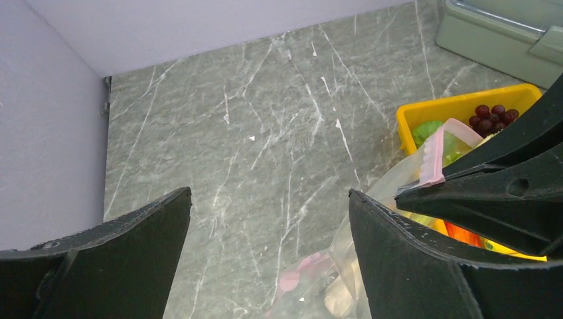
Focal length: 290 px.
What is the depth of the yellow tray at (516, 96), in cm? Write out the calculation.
Physical size ≈ 24.9 cm
Opposite edges: (399, 132), (530, 84)
Size in the image = √((530 − 399)² + (132 − 84)²) = 140 px
Distance = focal length × physical size / size in the image = 290 × 24.9 / 140 = 51.6 cm
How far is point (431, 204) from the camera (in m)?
0.18
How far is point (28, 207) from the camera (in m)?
0.44
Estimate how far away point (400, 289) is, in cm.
8.5
